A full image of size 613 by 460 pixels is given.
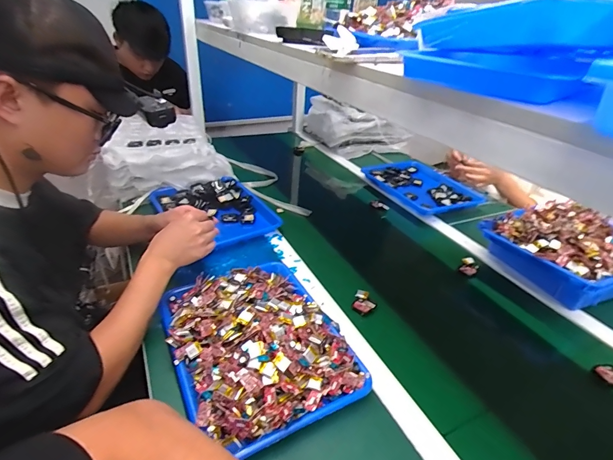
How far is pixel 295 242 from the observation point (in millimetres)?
822

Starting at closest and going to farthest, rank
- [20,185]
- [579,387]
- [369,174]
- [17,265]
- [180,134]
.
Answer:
[17,265] → [20,185] → [579,387] → [180,134] → [369,174]

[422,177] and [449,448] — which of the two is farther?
[422,177]

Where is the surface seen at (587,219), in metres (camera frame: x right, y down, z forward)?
(0.592, -0.023, 0.747)

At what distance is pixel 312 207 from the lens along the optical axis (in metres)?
1.553

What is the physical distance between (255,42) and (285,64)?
15.8 cm

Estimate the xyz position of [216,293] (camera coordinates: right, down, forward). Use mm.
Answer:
(-153, 108, 601)

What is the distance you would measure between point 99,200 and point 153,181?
252 mm

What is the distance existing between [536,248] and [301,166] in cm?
103.8

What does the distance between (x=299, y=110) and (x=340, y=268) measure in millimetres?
923

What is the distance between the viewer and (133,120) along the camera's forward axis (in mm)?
967

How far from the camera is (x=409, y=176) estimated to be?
113.7 cm

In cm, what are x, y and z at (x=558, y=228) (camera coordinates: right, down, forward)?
(49.1, -0.3, 69.1)

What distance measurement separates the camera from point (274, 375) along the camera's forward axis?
0.474m

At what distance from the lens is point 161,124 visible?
1.843 feet

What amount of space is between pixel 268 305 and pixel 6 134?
1.445 ft

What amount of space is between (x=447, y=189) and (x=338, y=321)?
2.069 ft

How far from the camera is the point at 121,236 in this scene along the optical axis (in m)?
0.760

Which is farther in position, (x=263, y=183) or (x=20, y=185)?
(x=263, y=183)

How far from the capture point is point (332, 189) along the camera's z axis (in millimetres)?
1451

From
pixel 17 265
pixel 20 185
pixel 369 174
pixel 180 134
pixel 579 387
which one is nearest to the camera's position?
pixel 17 265

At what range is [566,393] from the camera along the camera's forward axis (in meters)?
0.725
